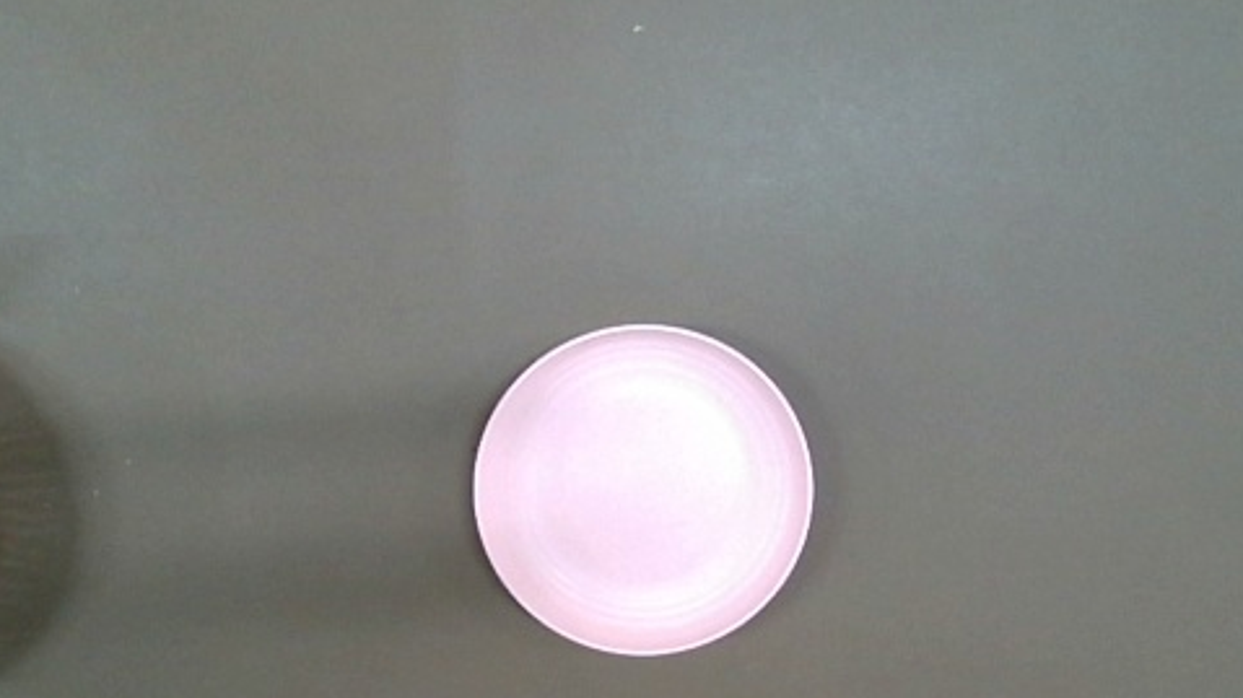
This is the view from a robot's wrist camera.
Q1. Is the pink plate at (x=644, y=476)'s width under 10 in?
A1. Yes

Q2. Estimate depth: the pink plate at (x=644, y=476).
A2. I'd say 59.8 cm.

